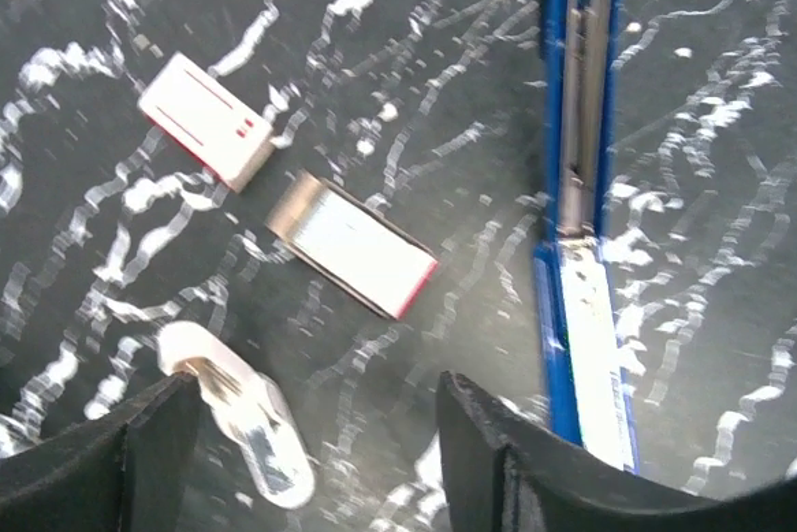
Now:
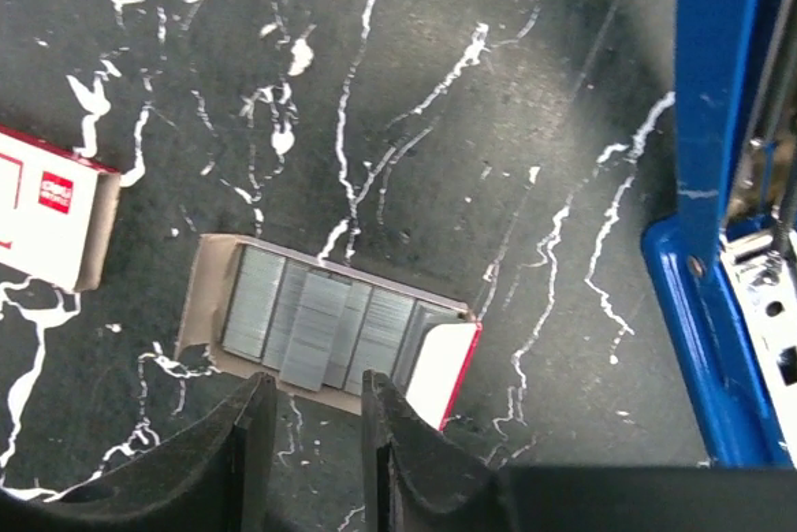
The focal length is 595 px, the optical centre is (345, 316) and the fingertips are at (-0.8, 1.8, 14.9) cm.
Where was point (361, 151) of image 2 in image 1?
[402, 163]
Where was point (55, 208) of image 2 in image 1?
[239, 134]
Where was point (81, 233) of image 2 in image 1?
[248, 152]
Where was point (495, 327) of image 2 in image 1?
[442, 277]
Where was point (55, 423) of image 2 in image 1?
[165, 265]
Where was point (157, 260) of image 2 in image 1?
[275, 188]
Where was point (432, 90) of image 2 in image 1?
[445, 144]
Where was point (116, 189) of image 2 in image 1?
[273, 144]
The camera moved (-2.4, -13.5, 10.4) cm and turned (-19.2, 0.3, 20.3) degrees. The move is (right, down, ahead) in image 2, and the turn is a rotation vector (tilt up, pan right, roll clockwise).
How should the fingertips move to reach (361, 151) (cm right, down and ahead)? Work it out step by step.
Match in image 1: (402, 163)
Lens distortion: small
Without the rotation = (402, 163) rotated by (19.2, -0.3, -20.3) degrees = (303, -87)
Shift in y = -87 - 151 = -238 px
Pixels from centre = -87 - 316 = -403 px
Depth = (focal length · move down - pixels from centre · move ahead) / shift = (595 · (-13.5) - (-403) · 10.4) / (-238) = (-8032.5 - (-4191.2)) / (-238) = -3841.3 / (-238) = 16.1 cm
Right of the camera = (x - centre x) · depth / focal length = (361 - 345) · 16.1 / 595 = 0.4 cm
Down from the camera = (y - centre y) · depth / focal length = (151 - 316) · 16.1 / 595 = -4.5 cm
From the fingertips = (right, down, depth) - fingertips = (0.4, -4.5, 16.1) - (-0.8, 1.8, 14.9) = (1.2, -6.3, 1.2) cm
Is that point where the fingertips would close? no
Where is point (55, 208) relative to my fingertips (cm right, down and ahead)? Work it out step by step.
Match in image 1: (239, 134)
Lens distortion: small
Without the rotation = (239, 134) rotated by (19.2, -0.3, -20.3) degrees = (113, -53)
Shift in y = -53 - 208 = -261 px
Pixels from centre = -53 - 316 = -369 px
Depth = (focal length · move down - pixels from centre · move ahead) / shift = (595 · (-13.5) - (-369) · 10.4) / (-261) = (-8032.5 - (-3837.6)) / (-261) = -4194.9 / (-261) = 16.1 cm
Right of the camera = (x - centre x) · depth / focal length = (55 - 345) · 16.1 / 595 = -7.8 cm
Down from the camera = (y - centre y) · depth / focal length = (208 - 316) · 16.1 / 595 = -2.9 cm
From the fingertips = (right, down, depth) - fingertips = (-7.8, -2.9, 16.1) - (-0.8, 1.8, 14.9) = (-7.0, -4.7, 1.2) cm
Is that point where the fingertips would close? no
